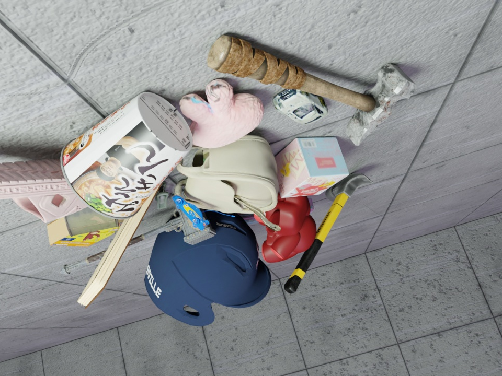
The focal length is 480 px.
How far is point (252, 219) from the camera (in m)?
1.131
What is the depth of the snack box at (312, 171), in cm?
86.7
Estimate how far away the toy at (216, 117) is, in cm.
61.7
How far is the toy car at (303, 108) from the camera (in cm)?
68.4
